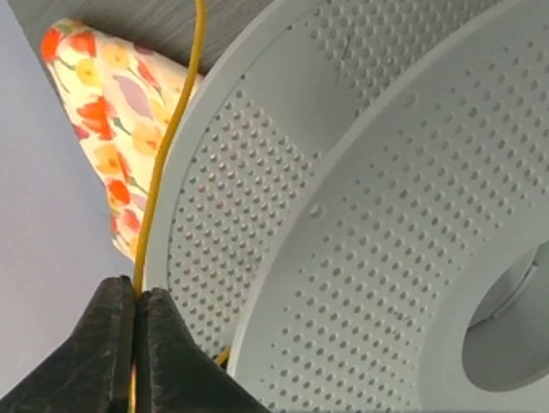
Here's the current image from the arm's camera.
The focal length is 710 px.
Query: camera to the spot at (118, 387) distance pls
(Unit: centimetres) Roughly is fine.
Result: 9 centimeters
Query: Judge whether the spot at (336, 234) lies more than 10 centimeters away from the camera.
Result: yes
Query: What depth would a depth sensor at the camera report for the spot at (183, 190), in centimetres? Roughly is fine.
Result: 21 centimeters
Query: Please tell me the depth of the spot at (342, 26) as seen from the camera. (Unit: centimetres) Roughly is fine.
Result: 20 centimeters
